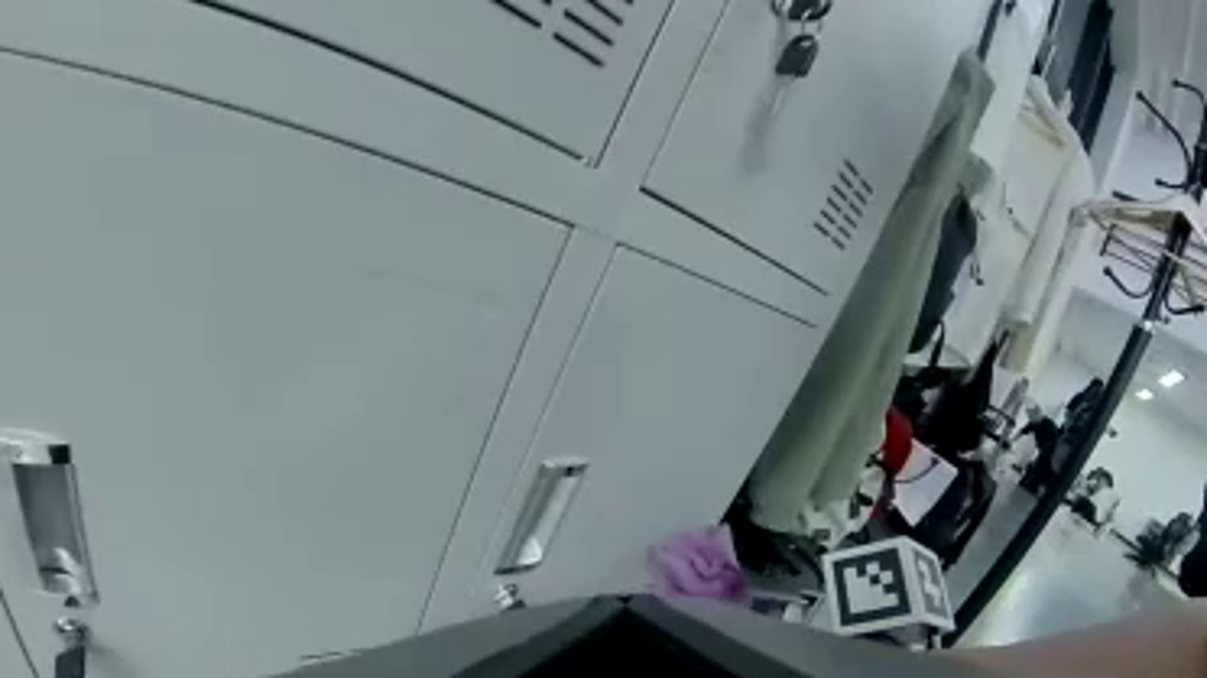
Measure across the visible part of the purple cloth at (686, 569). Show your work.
Actual span ≈ 8.0 cm
Edge pixels: (652, 574), (739, 563)
Span in pixels = √((739 - 652)² + (574 - 563)²) = 88 px
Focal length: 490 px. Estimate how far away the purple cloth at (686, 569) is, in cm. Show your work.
Depth = focal length · actual span / span in pixels = 490 · 8.0 / 88 = 44.5 cm
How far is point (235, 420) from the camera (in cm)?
18.2
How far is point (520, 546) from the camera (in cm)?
34.3
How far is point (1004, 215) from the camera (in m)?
0.951
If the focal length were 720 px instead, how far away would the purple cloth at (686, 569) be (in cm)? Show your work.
Depth = focal length · actual span / span in pixels = 720 · 8.0 / 88 = 65.5 cm
